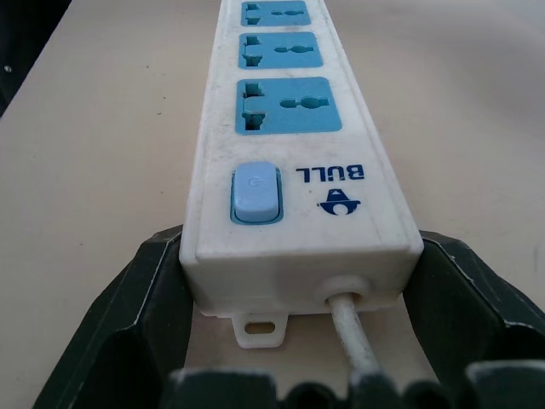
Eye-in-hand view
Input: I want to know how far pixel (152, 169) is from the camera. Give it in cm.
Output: 14.2 cm
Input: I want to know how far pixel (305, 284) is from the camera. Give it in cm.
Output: 8.0 cm
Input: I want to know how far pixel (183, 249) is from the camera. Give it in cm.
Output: 7.4 cm
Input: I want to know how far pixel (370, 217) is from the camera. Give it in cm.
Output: 7.7 cm
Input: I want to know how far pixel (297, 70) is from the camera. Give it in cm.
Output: 12.1 cm
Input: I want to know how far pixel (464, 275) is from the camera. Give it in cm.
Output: 6.6 cm
